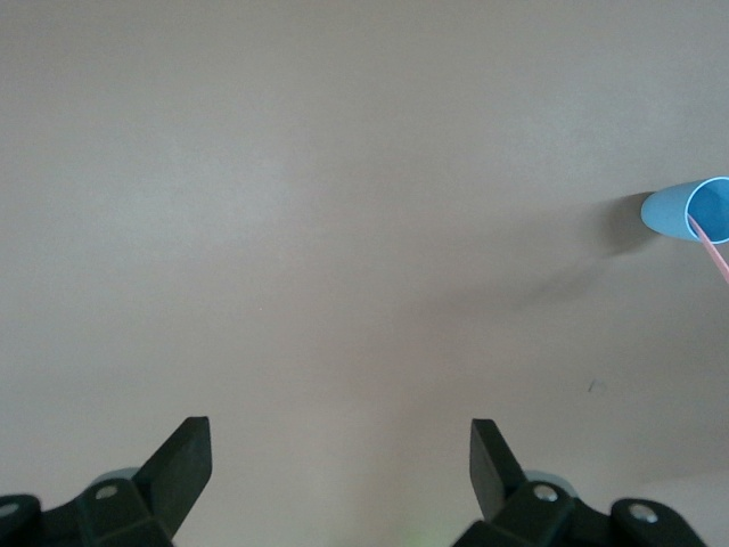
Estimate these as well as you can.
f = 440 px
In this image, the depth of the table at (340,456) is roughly 26 in.
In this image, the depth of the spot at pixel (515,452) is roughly 26 in.
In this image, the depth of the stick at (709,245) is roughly 20 in.
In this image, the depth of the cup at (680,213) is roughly 21 in.
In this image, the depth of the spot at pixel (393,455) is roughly 26 in.
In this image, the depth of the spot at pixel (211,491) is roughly 26 in.
